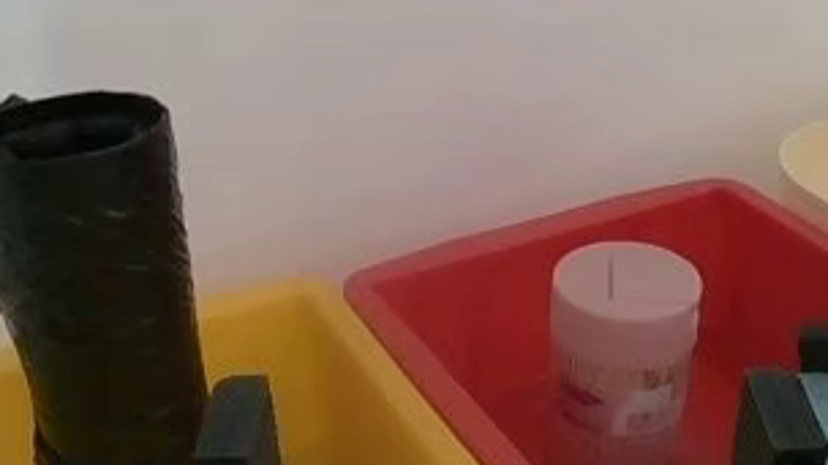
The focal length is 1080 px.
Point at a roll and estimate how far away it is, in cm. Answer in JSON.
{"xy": [85, 278], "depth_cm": 25.4}
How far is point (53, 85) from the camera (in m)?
0.354
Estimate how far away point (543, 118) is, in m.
0.454
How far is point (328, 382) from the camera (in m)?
0.389
